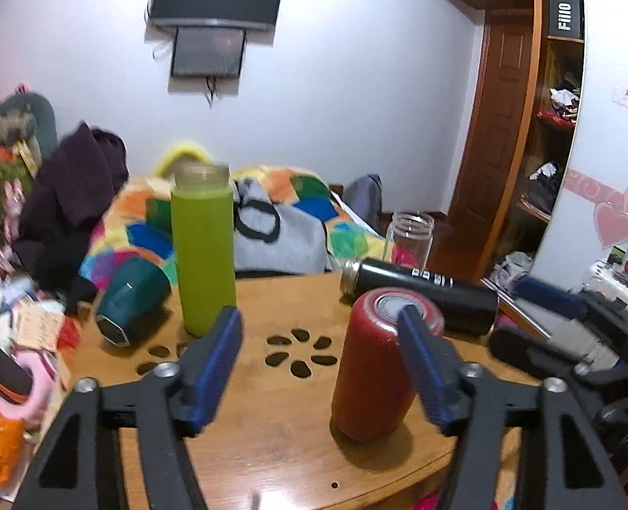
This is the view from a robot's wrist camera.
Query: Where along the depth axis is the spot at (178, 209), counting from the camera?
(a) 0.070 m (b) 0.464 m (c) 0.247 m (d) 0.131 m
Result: c
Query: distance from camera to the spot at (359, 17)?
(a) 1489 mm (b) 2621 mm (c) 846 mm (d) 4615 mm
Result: a
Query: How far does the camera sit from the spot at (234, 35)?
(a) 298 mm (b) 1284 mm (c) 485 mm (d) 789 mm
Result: b
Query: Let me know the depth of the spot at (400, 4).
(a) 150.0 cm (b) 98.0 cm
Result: a
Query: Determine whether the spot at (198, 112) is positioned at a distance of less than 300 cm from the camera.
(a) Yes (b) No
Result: a
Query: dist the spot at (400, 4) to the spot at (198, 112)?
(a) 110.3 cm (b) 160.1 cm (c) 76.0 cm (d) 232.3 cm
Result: b
